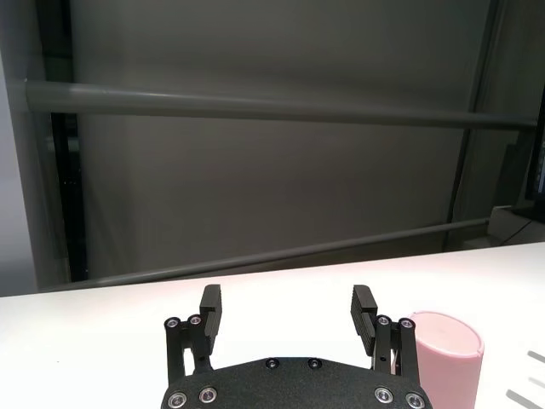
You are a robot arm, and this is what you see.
pixel (444,304) depth (from camera) ... 42.0 centimetres.
camera-to-cup at (444,354) distance ... 21.0 centimetres.
farther from viewpoint pixel (413,129) vs pixel (65,152) ... Pixel (413,129).
distance camera to pixel (128,184) ... 78.8 centimetres.
